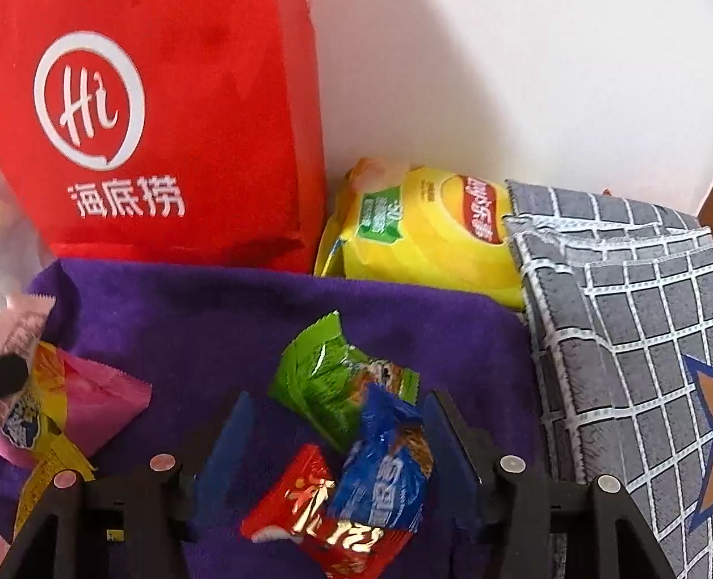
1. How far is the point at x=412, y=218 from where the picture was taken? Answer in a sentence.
Along the camera's viewing axis, the point at x=412, y=218 is 8.6in out.
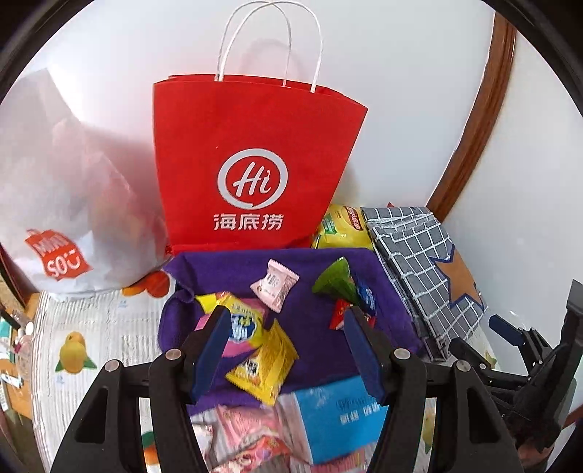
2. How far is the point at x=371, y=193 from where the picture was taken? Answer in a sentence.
Along the camera's viewing axis, the point at x=371, y=193 is 19.4in out.
